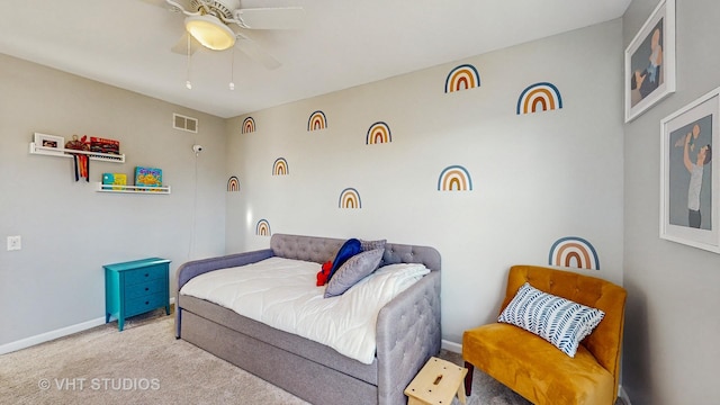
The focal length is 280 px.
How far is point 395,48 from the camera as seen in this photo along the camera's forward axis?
7.41 feet

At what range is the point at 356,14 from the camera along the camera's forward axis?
183 centimetres

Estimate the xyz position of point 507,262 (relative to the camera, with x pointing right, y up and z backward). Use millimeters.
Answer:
(1172, -477, -2211)

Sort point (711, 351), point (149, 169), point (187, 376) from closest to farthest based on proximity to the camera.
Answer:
point (711, 351), point (187, 376), point (149, 169)

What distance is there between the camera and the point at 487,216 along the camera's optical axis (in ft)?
7.52

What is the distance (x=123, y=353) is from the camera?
236cm

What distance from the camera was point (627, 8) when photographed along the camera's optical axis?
177 centimetres

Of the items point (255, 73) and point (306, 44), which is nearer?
point (306, 44)

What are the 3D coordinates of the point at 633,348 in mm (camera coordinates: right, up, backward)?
(1669, -888, -1700)

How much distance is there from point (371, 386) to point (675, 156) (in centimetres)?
188

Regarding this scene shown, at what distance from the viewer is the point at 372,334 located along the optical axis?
1.56 m

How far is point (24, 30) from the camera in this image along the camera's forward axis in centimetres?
204

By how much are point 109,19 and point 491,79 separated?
2822 millimetres

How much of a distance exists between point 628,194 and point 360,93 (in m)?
2.35

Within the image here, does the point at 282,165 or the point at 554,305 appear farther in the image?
the point at 282,165

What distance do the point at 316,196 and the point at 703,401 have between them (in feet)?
9.87

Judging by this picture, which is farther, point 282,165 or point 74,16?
point 282,165

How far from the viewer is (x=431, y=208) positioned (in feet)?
8.32

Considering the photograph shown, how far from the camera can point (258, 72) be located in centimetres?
269

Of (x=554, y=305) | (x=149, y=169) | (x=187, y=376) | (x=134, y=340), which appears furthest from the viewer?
(x=149, y=169)

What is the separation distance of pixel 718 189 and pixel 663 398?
3.55 ft

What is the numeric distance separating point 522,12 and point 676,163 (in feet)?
4.15

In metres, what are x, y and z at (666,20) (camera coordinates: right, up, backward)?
(1.44, 0.86, -1.31)
